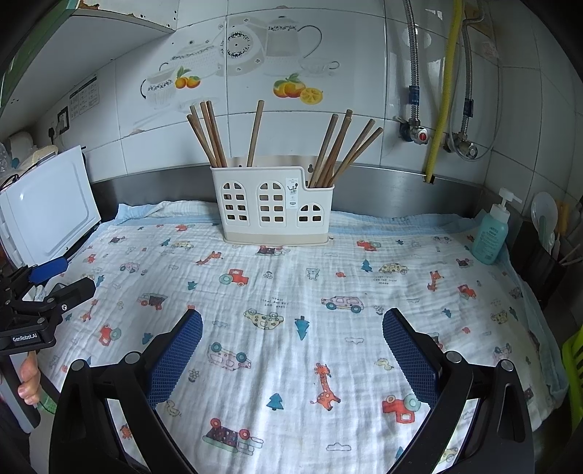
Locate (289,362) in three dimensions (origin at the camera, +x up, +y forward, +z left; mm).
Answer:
(-122, 217, 2)

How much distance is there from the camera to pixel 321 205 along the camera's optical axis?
350 millimetres

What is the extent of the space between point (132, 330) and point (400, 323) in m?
0.312

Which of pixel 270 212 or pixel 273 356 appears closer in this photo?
pixel 273 356

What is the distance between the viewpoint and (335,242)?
15.65 inches

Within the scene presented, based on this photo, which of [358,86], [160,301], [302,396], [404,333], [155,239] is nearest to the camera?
[404,333]

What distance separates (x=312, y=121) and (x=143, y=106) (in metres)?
0.414

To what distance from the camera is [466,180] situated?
42.4 centimetres

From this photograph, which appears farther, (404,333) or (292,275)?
(292,275)

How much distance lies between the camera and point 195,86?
0.361 metres

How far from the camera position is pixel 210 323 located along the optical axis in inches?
10.12

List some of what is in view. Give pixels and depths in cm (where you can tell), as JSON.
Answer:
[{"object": "teal pump bottle", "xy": [492, 233]}, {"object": "cream utensil holder", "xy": [271, 206], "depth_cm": 34.9}, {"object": "white board", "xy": [47, 208]}, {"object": "printed cloth", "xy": [292, 284], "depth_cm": 31.3}]

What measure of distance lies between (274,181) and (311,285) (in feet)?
0.528

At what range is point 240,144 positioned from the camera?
442 mm

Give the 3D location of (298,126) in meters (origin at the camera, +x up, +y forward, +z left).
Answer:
(0.249, 0.412, -0.016)

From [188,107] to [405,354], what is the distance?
21.49 inches

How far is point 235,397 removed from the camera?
0.183 meters

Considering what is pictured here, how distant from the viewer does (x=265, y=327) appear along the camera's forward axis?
255 mm
